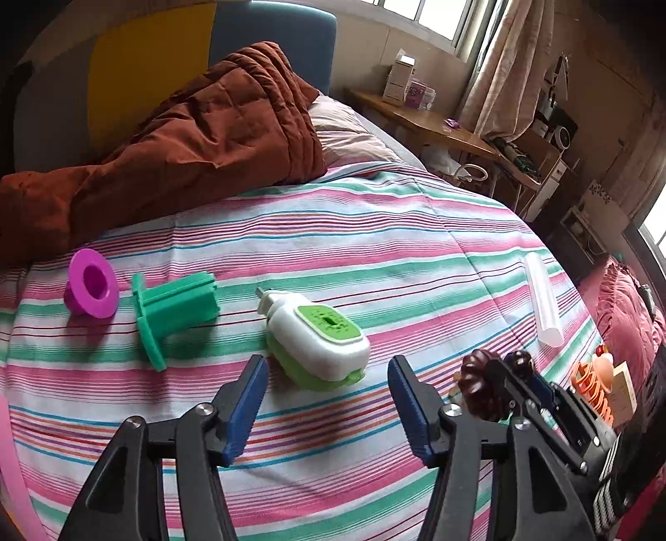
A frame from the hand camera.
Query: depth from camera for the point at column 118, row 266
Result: 7 inches
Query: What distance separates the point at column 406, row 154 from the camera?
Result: 19 inches
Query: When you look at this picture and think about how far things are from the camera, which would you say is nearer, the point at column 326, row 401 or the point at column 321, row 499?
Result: the point at column 321, row 499
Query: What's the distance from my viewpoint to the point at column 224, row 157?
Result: 9 inches
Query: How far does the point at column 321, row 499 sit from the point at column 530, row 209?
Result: 88 inches
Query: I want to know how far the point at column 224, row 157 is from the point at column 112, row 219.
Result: 5 inches
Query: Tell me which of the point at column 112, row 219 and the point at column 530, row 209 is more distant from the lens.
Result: the point at column 530, row 209
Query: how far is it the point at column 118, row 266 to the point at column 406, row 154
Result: 22 inches
